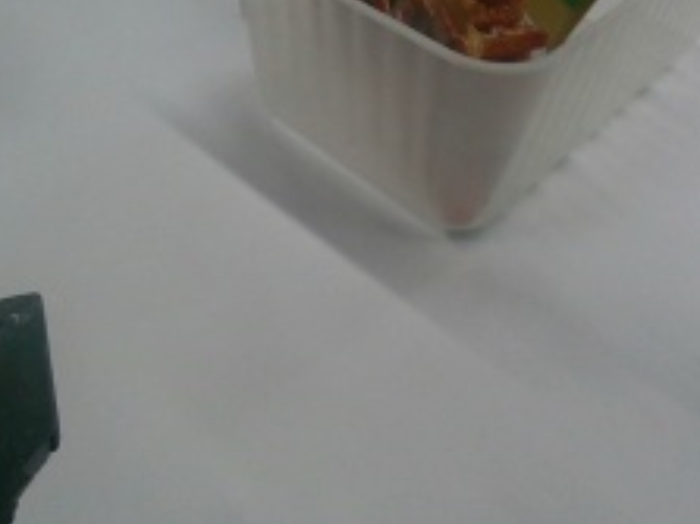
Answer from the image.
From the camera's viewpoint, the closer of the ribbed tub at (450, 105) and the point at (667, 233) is the ribbed tub at (450, 105).
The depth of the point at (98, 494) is 21.5 cm.
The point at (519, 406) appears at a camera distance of 23.8 cm.
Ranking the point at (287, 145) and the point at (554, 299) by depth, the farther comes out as the point at (287, 145).
